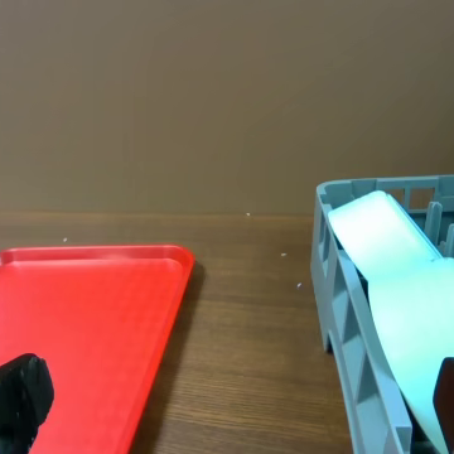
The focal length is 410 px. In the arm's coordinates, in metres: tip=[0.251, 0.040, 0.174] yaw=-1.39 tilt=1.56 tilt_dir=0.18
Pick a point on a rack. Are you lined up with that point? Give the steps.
Rack: at (344, 317)
Where the gripper would land if lowered vertically: below the image
Gap right in the image ≈ 0.062 m
Gap up in the image ≈ 0.152 m
Image right, in the arm's axes = (cos(yaw), sin(yaw)) = (cos(-1.39), sin(-1.39)) = (0.180, -0.984)
Image up, in the arm's axes = (-sin(yaw), cos(yaw)) = (0.984, 0.180)
Move = gap right * image right + gap up * image up = 0.062 * (0.180, -0.984) + 0.152 * (0.984, 0.180) = (0.161, -0.034) m
New position = tip + move = (0.251, 0.040) + (0.161, -0.034) = (0.412, 0.006) m
Length of the move = sqrt(0.161^2 + (-0.034)^2) = 0.165 m
Lined up (within 0.02 m)? 0.165 >= 0.02, so no
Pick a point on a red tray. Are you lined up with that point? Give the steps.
Red tray: at (30, 317)
Where the gripper would land if lowered vertically: below the image
Gap right in the image ≈ -0.239 m
Gap up in the image ≈ 0.281 m
Image right, in the arm's axes = (cos(yaw), sin(yaw)) = (cos(-1.39), sin(-1.39)) = (0.180, -0.984)
Image up, in the arm's axes = (-sin(yaw), cos(yaw)) = (0.984, 0.180)
Move = gap right * image right + gap up * image up = -0.239 * (0.180, -0.984) + 0.281 * (0.984, 0.180) = (0.233, 0.286) m
New position = tip + move = (0.251, 0.040) + (0.233, 0.286) = (0.484, 0.326) m
Length of the move = sqrt(0.233^2 + 0.286^2) = 0.369 m
Lined up (within 0.02 m)? 0.369 >= 0.02, so no
